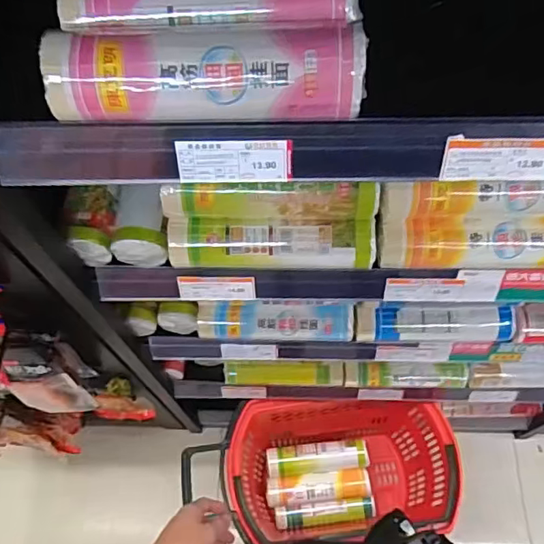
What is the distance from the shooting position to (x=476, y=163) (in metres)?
0.43

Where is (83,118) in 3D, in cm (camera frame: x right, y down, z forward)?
(-14.8, -12.0, 40.9)

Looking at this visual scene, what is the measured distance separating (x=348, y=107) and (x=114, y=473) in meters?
1.33

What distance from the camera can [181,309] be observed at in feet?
2.71

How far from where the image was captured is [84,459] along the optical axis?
138.8cm

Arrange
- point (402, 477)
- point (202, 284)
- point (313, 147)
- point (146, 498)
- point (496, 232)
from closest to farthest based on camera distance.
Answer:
point (313, 147)
point (496, 232)
point (202, 284)
point (402, 477)
point (146, 498)

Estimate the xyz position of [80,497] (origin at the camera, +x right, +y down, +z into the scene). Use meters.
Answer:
(-0.502, 0.589, 1.372)

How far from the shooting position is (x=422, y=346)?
0.84m

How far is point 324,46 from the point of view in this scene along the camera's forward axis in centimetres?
37.8

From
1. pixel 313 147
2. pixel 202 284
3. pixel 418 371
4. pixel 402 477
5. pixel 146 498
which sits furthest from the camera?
pixel 146 498

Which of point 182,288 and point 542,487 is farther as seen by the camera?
point 542,487

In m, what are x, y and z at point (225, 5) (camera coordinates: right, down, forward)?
(-0.037, -0.213, 0.419)

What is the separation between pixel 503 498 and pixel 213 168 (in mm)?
1235

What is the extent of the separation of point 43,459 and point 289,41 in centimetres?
128.5

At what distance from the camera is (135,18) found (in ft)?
1.39

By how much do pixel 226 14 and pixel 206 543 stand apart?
54.3cm

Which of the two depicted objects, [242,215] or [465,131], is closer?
[465,131]

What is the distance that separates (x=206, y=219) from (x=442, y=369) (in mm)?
655

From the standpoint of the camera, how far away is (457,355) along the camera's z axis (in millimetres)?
876

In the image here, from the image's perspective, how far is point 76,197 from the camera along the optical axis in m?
0.63

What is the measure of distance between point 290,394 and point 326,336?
352 mm

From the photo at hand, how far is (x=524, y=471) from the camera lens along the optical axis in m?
1.36
